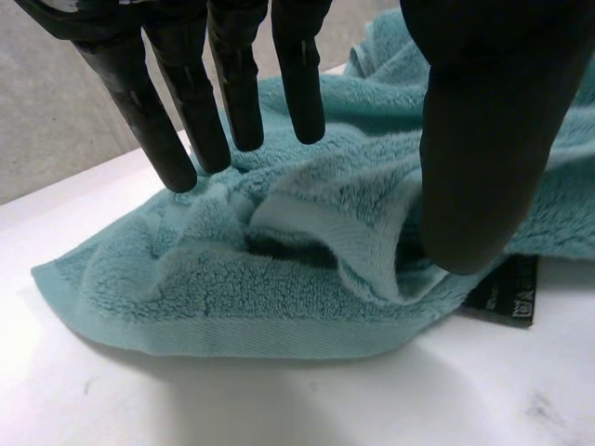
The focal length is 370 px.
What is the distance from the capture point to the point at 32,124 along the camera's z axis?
0.545 metres

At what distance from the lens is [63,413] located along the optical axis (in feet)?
0.760

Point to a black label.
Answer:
[506, 291]

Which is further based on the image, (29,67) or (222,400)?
(29,67)

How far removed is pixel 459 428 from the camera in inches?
7.25

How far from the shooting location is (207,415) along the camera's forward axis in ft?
0.704

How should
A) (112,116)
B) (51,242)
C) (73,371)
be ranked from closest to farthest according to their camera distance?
(73,371) < (51,242) < (112,116)

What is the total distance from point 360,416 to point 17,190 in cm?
60.8

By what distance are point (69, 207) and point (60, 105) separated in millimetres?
185

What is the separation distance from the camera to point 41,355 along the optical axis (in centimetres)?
27.5

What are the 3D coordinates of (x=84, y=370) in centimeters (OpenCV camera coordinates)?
(-15.3, 10.3, 25.8)

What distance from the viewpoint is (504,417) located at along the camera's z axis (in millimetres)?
184

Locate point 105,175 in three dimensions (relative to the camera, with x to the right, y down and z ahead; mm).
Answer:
(-300, -79, 565)

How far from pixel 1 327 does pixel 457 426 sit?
354 millimetres

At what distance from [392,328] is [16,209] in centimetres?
56.0

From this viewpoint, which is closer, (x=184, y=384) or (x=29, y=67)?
(x=184, y=384)

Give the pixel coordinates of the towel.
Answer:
(279,279)

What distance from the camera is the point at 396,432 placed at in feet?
0.617

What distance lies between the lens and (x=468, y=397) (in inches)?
7.71
